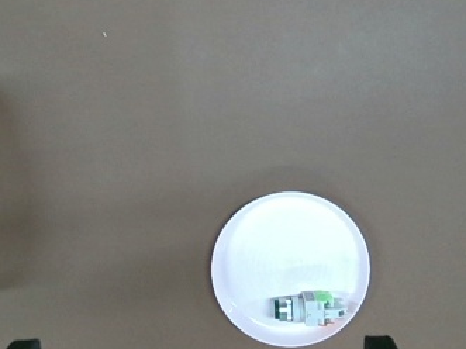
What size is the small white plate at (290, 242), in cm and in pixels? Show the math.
True size: about 18.4 cm
Edge pixels: (247, 334), (333, 204)
Apparent size = sqrt((333 - 247)^2 + (334 - 204)^2) = 156 px
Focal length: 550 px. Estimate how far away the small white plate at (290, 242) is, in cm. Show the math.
Distance = focal length * true size / apparent size = 550 * 18.4 / 156 = 64.9 cm
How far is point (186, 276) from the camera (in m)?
0.65
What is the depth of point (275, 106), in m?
0.64
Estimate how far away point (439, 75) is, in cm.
63.0
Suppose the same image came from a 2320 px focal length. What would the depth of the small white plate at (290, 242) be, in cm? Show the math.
Distance = focal length * true size / apparent size = 2320 * 18.4 / 156 = 273.6 cm
